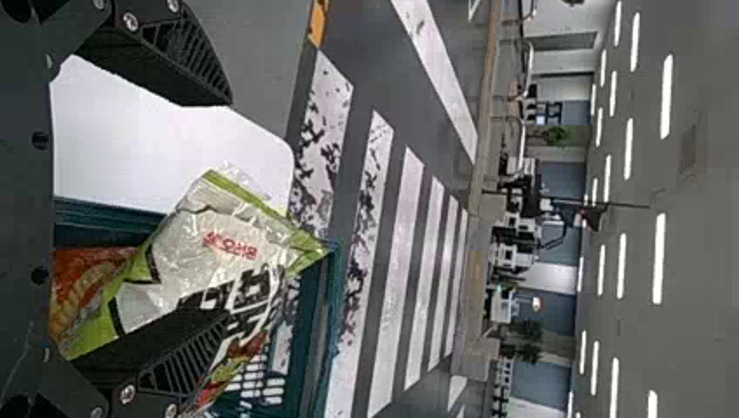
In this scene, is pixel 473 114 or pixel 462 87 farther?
pixel 473 114

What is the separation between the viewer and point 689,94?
15.643 ft

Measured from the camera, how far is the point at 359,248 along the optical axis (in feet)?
8.39

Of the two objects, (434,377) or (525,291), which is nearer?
(434,377)

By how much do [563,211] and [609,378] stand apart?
409.8 centimetres

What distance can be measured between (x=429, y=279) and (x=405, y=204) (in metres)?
1.37

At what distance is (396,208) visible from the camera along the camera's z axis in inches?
123.95

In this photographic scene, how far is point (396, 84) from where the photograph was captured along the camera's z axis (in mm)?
2920

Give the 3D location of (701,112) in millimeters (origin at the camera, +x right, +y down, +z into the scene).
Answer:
(3858, -1107, 4355)

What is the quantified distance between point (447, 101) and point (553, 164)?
1053.0 centimetres

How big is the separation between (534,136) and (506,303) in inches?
298.21

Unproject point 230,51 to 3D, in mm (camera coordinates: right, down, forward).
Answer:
(-515, -580, 1396)

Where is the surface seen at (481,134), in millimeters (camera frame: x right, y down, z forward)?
(1916, -1237, 6452)

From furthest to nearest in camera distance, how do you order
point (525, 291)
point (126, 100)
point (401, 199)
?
point (525, 291)
point (401, 199)
point (126, 100)

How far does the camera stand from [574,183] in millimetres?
12916

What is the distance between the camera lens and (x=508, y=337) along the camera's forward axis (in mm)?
12823

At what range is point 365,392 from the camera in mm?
2852

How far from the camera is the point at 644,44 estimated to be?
732.8cm

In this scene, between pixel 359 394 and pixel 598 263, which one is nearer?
pixel 359 394

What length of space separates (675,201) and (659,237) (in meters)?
0.63

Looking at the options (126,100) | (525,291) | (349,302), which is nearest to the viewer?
(126,100)

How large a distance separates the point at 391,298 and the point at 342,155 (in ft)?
4.92

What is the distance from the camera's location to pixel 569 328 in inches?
485.29
